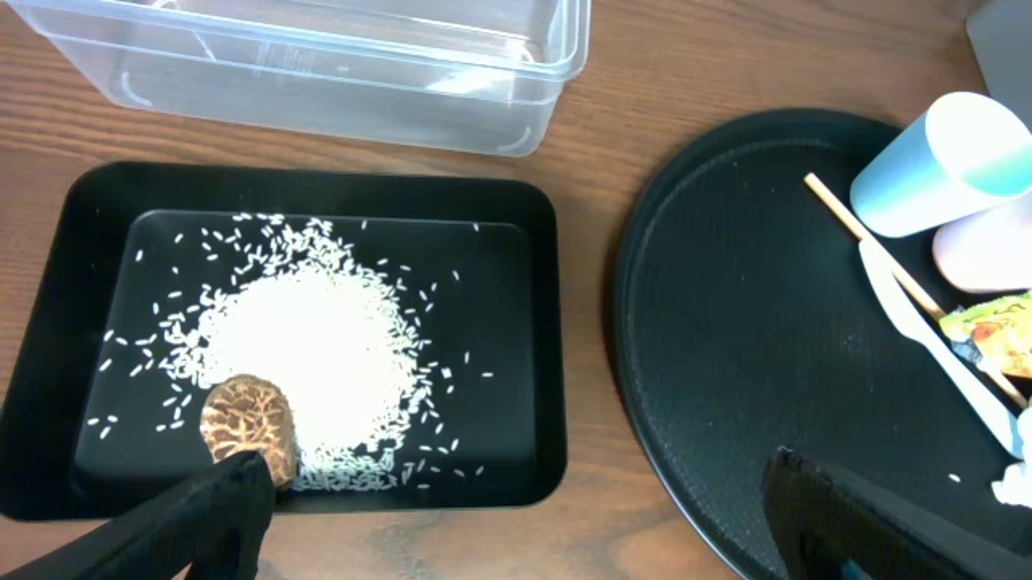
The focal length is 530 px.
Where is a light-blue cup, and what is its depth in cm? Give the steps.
Position in the image: (961, 186)
Opposite edges: (923, 115), (958, 219)
Size in pixels = √((958 − 923)² + (219 − 115)²) = 110 px
Actual size ≈ 7.1 cm
Distance from the camera = focal length × actual size / size in pixels = 530 × 7.1 / 110 = 34.2 cm
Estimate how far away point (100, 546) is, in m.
0.06
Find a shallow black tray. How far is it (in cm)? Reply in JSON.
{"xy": [765, 360], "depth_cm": 34.4}
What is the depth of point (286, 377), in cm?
29.9
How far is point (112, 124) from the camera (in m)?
0.34
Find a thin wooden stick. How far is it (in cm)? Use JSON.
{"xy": [836, 207], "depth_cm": 38.6}
